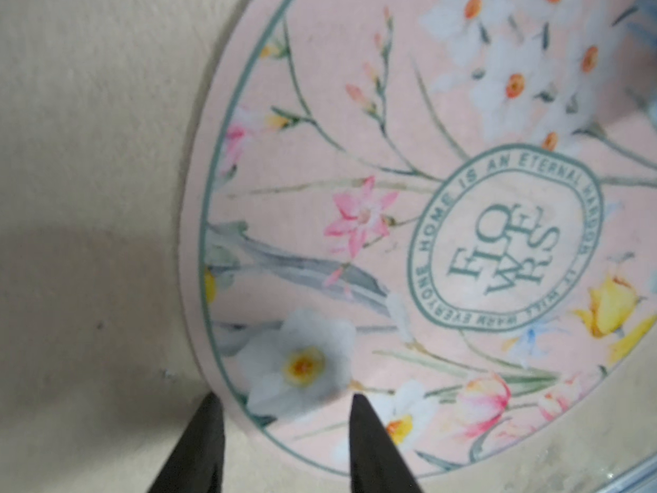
How far is the surface at <112, 209> from me, looking through this camera?
A: 1.5 inches
B: 0.8 inches
C: 2.6 inches
D: 4.8 inches
Answer: C
Tell me the distance from the viewpoint to the surface at <30, 14>.
A: 2.0 inches
B: 4.0 inches
C: 2.8 inches
Answer: A
Distance from the surface at <30, 14> to the surface at <552, 367>?
A: 35.5 inches
B: 20.4 inches
C: 11.7 inches
D: 6.7 inches
Answer: D
Find the depth of the surface at <552, 367>.
A: 2.5 inches
B: 7.9 inches
C: 3.7 inches
D: 5.4 inches
Answer: D
Give me the depth of the surface at <342, 83>.
A: 6.2 inches
B: 2.8 inches
Answer: B
Estimate the distance between the camera and the surface at <84, 132>.
A: 1.5 inches
B: 2.4 inches
C: 0.9 inches
D: 3.8 inches
Answer: B
Guess how far the surface at <39, 473> is from the lens.
A: 3.4 inches
B: 1.8 inches
C: 0.5 inches
D: 0.9 inches
Answer: A
Not the pixel distance, the real one: how far is the surface at <84, 132> from the surface at <124, 379>?
A: 2.2 inches
B: 4.7 inches
Answer: A
